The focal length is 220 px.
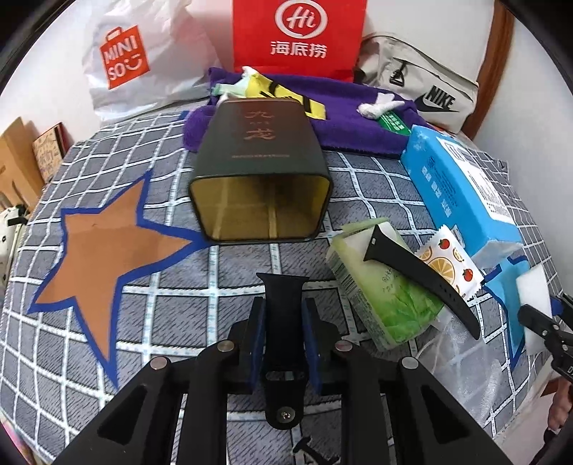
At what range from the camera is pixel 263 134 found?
0.12 metres

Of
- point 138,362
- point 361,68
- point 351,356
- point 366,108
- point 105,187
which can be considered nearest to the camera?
point 351,356

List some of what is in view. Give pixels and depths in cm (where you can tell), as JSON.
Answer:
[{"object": "open dark tin", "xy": [259, 189], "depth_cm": 11.3}, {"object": "purple towel", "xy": [351, 121]}, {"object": "green tissue pack", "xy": [388, 297], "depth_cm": 11.0}, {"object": "fruit-print sachet", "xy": [449, 264], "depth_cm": 13.6}, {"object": "black watch strap", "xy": [284, 300], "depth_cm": 12.0}]

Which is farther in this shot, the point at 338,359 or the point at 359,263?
the point at 359,263

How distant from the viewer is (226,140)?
0.12 m

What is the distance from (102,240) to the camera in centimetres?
14.2

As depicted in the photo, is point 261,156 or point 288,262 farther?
point 288,262

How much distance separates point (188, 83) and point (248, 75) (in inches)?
4.09

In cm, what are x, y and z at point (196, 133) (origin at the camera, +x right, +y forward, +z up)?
(-8.8, 19.0, 11.8)

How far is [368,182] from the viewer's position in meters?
0.20

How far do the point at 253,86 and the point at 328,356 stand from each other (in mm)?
255

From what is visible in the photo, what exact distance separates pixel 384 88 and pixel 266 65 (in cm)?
23.3

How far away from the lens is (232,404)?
9.7 centimetres

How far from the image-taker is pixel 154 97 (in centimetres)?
24.7

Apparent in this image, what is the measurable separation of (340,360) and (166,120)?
0.35 m

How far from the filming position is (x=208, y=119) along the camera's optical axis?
7.25 inches

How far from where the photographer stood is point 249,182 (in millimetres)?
108

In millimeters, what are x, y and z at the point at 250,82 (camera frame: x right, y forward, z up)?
(-36, 193, 186)
